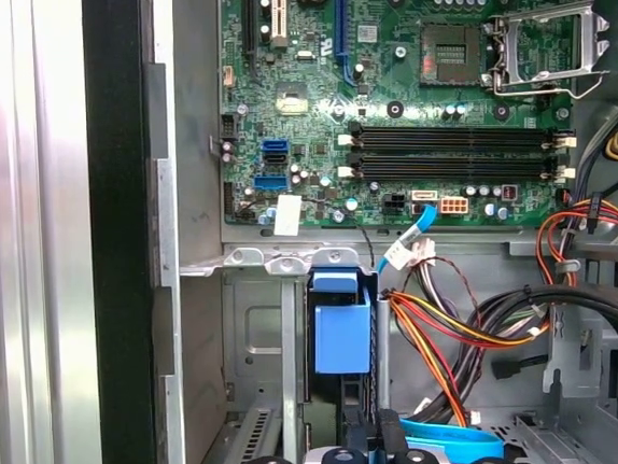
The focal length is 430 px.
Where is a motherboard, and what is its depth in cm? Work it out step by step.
Position in the image: (362, 110)
Edges: (221, 113), (569, 113)
Span in the image = 569 − 221 = 348 px
Real span ≈ 24.0 cm
Depth = focal length × real span ÷ span in the image = 430 × 24.0 ÷ 348 = 29.7 cm
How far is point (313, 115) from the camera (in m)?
0.291
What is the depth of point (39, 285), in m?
0.312
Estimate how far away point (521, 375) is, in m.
0.325
